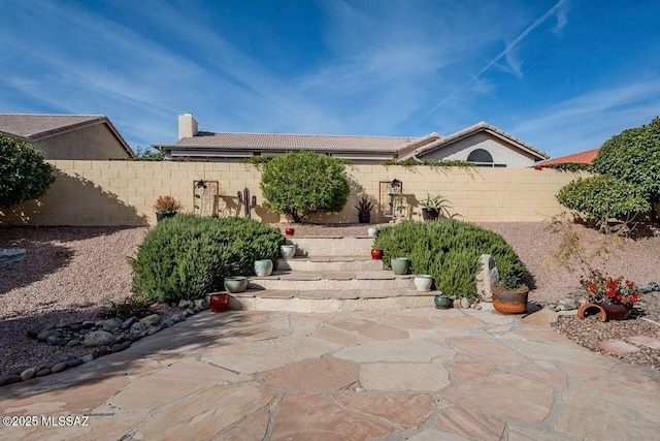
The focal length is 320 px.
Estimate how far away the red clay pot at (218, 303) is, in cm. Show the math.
Edges: (209, 301), (229, 301)
Physical size ≈ 27.2 cm
Size in pixels = 229 − 209 = 20 px
Distance from the camera = focal length × physical size ÷ size in pixels = 320 × 27.2 ÷ 20 = 435.2 cm
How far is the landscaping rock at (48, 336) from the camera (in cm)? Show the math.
Edges: (36, 337), (60, 334)
Physical size ≈ 24.8 cm
Size in pixels = √((60 − 36)² + (337 − 334)²) = 24 px
Distance from the camera = focal length × physical size ÷ size in pixels = 320 × 24.8 ÷ 24 = 330.7 cm
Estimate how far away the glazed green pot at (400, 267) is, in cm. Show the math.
Edges: (390, 264), (410, 264)
Physical size ≈ 31.9 cm
Size in pixels = 410 − 390 = 20 px
Distance from the camera = focal length × physical size ÷ size in pixels = 320 × 31.9 ÷ 20 = 510.4 cm
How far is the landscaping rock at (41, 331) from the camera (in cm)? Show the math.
Edges: (27, 334), (53, 325)
Physical size ≈ 30.1 cm
Size in pixels = √((53 − 27)² + (334 − 325)²) = 28 px
Distance from the camera = focal length × physical size ÷ size in pixels = 320 × 30.1 ÷ 28 = 344.0 cm
